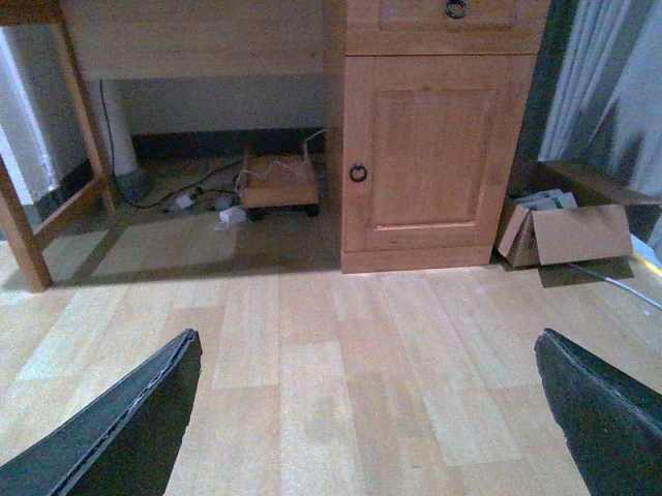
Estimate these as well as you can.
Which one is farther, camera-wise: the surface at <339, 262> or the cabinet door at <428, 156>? the surface at <339, 262>
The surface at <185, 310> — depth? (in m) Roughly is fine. 0.97 m
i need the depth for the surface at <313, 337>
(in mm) 889 mm
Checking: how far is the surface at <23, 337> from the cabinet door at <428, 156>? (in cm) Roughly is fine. 98 cm
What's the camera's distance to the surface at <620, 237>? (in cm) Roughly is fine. 99 cm
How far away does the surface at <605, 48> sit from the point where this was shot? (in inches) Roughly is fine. 45 in
